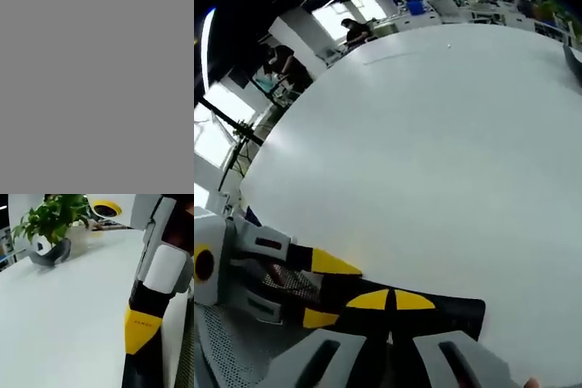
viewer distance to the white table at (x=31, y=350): 19.0 cm
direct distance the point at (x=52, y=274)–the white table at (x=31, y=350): 30.2 cm
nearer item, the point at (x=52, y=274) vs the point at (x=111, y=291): the point at (x=111, y=291)
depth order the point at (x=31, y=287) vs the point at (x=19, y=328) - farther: the point at (x=31, y=287)
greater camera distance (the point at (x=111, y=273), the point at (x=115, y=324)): the point at (x=111, y=273)
